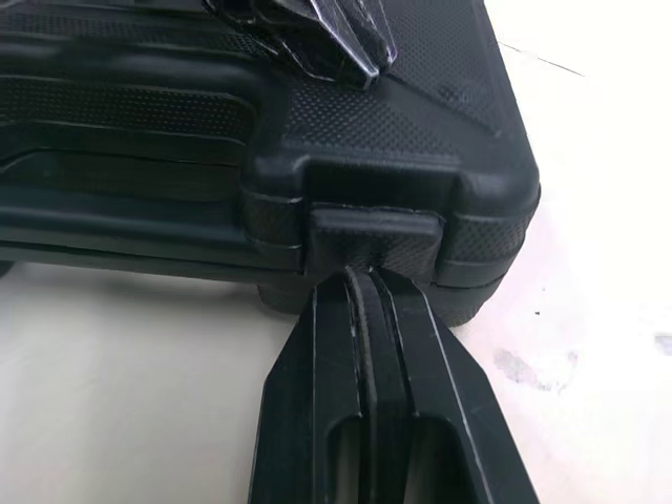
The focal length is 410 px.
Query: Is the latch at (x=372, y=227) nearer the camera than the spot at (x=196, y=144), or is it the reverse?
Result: latch at (x=372, y=227)
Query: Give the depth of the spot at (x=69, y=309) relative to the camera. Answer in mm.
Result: 125
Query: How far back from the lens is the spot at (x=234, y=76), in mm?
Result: 102
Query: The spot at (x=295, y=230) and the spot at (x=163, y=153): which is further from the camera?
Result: spot at (x=163, y=153)
